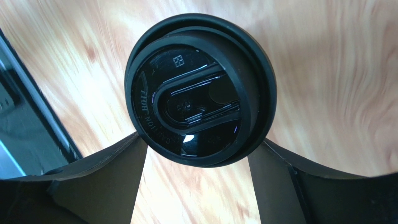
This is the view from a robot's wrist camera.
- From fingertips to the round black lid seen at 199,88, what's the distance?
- 5.7 centimetres
